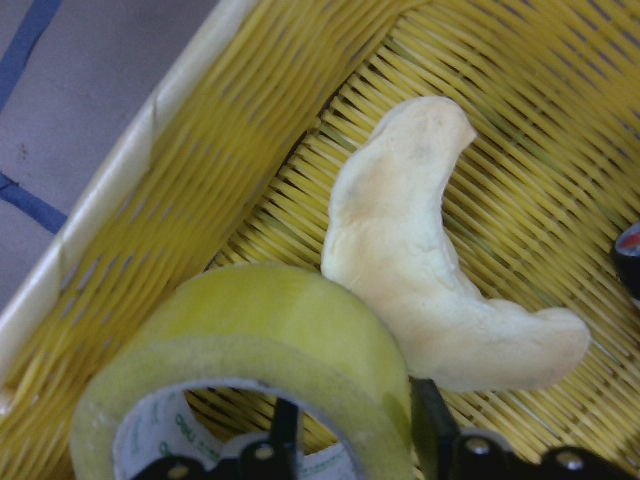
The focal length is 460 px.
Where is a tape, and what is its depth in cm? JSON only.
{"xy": [278, 330], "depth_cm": 12.5}
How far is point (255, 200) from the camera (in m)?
0.193
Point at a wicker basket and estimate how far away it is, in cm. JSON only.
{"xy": [216, 179], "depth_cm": 16.4}
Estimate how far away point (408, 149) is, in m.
0.162
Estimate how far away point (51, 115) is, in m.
0.196
